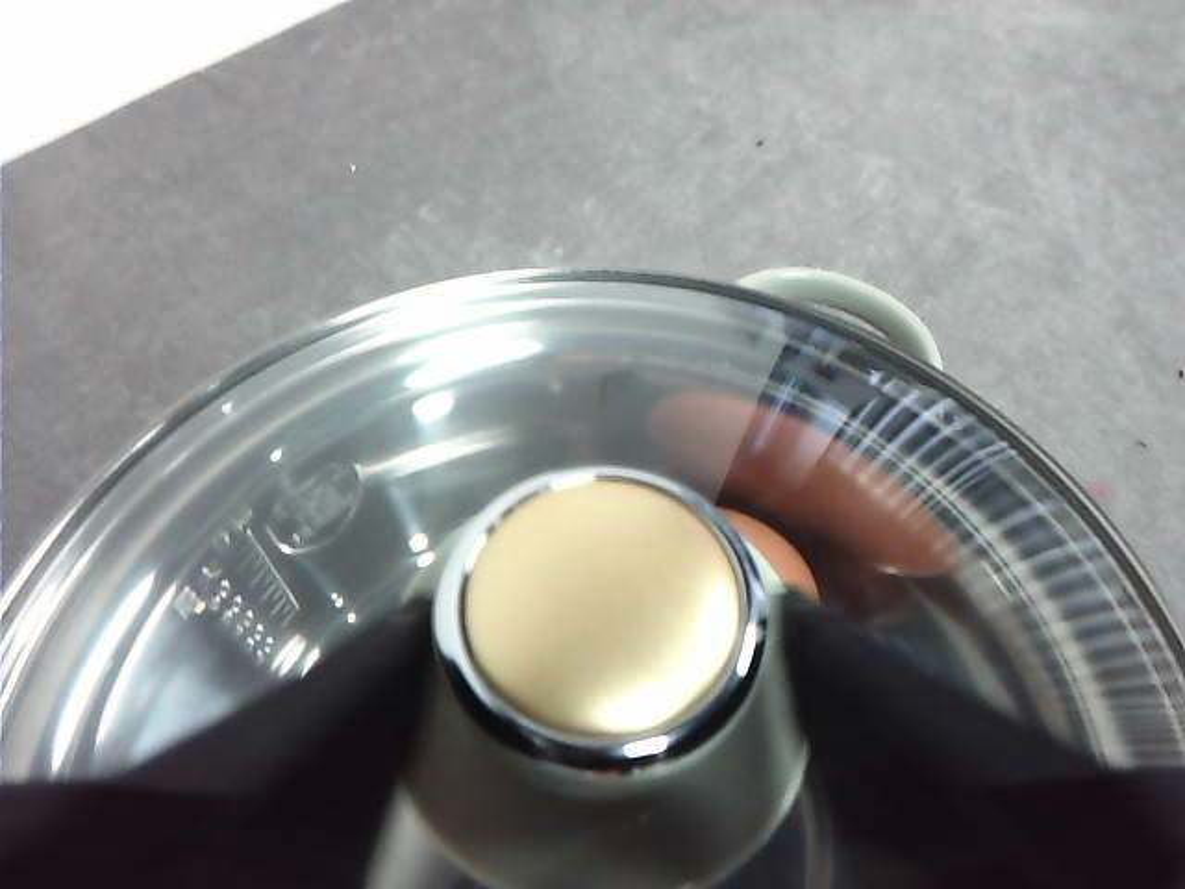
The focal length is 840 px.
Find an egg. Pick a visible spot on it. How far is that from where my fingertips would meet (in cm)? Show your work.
Where the fingertips would meet: pixel (606, 615), depth ≈ 13.3 cm
Egg: pixel (778, 549), depth ≈ 22.7 cm
Ahead = object depth - fingertip depth = 22.7 - 13.3 = 9.4 cm
Right of the fingertips ≈ 4.6 cm
Down from the fingertips ≈ 0.1 cm
Total distance = √(ahead² + right² + down²) = √(9.4² + 4.6² + 0.1²) = 10.5 cm
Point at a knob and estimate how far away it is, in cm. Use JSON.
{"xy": [602, 604], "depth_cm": 11.4}
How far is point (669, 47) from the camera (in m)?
0.53
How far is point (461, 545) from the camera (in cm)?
12.2
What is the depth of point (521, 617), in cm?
11.3
